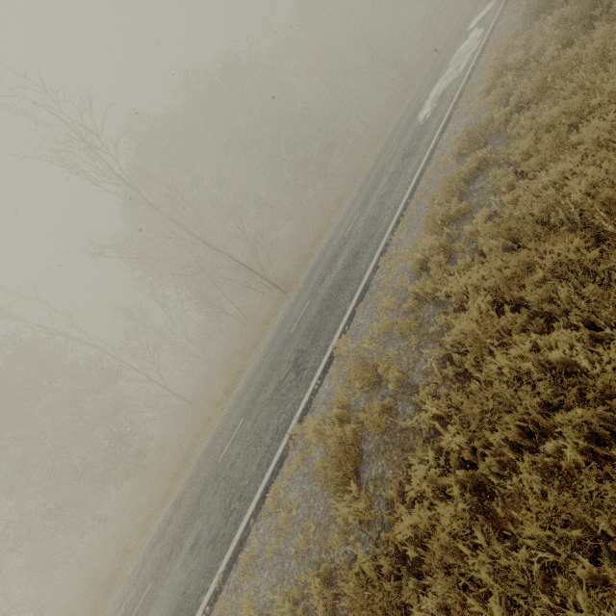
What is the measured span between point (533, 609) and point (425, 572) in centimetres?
126

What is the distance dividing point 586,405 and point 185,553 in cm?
958

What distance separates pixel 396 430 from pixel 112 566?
16.6m

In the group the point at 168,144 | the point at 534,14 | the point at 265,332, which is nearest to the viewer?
the point at 534,14

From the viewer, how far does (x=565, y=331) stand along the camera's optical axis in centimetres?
339

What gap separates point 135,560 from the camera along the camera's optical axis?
12305 millimetres

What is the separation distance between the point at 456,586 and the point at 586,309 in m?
3.15

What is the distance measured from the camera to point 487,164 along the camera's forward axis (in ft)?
24.1

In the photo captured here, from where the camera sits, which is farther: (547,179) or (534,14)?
(534,14)

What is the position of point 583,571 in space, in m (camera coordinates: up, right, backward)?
(-2.05, 2.14, -2.39)

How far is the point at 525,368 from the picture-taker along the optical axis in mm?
3289

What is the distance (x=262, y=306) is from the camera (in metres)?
21.8

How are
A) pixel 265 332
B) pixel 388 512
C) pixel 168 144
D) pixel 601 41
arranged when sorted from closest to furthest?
1. pixel 388 512
2. pixel 601 41
3. pixel 265 332
4. pixel 168 144

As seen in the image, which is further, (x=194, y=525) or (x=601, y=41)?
(x=194, y=525)

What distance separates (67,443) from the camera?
65.7 feet

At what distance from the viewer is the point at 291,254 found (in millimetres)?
25391

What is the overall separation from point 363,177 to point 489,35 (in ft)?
26.6

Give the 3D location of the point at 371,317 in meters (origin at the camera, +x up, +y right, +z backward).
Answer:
(-0.23, 1.59, -7.79)

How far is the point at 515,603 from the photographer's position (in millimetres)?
2758

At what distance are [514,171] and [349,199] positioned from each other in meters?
12.5

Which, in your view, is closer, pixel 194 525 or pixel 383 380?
pixel 383 380

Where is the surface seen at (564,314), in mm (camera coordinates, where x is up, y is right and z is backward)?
(-76, 3104, -3727)

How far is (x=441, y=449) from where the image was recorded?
166 inches
